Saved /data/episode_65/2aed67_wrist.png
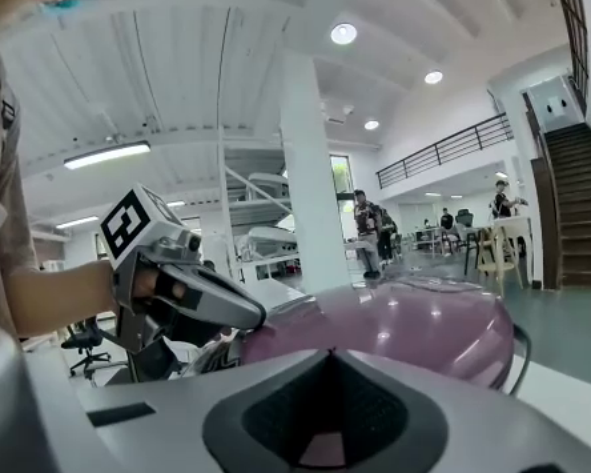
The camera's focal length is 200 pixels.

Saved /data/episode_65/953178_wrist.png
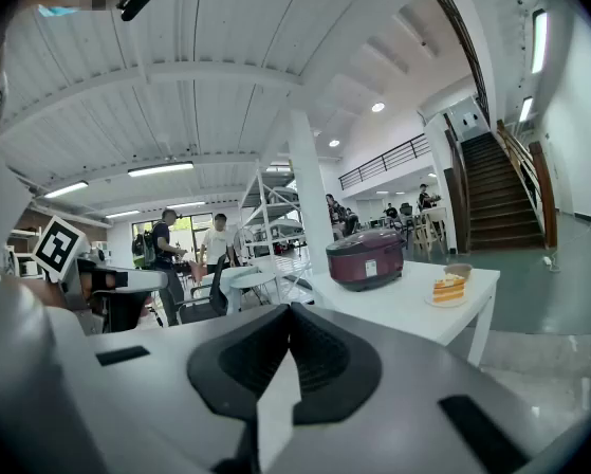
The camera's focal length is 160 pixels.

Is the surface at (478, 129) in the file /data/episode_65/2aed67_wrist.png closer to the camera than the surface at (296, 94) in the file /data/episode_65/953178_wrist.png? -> No.
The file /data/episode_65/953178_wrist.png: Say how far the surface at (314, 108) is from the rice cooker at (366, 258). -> About 23.5 feet.
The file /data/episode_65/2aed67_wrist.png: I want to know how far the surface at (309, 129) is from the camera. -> About 4.4 feet.
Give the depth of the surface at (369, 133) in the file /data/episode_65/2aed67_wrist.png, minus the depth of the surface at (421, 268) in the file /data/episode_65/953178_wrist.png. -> 22.0 feet.
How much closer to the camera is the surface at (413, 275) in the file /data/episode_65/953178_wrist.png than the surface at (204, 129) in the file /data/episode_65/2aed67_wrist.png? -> 6.7 feet.
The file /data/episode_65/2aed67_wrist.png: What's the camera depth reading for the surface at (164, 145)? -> About 8.3 feet.
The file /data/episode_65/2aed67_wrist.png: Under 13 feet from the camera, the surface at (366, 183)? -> No.
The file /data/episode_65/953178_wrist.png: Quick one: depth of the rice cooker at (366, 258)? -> About 2.0 feet.
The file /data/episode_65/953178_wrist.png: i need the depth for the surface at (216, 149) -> About 8.6 feet.
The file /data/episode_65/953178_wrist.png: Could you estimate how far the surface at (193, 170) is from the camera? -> About 10.8 feet.
